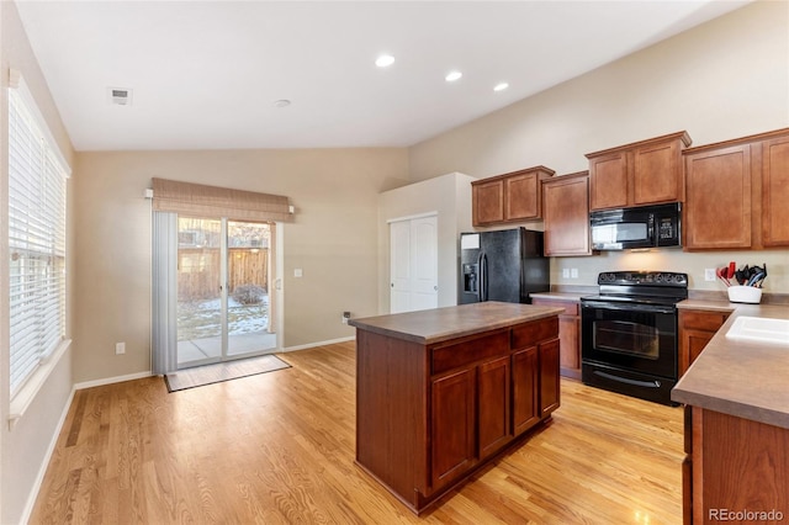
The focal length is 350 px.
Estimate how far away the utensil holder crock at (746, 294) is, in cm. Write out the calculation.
Endpoints: (727, 293), (762, 295)
Physical size ≈ 29.4 cm
Size in pixels = √((762 - 727)² + (295 - 293)²) = 35 px
Depth = focal length · physical size / size in pixels = 350 · 29.4 / 35 = 294.0 cm
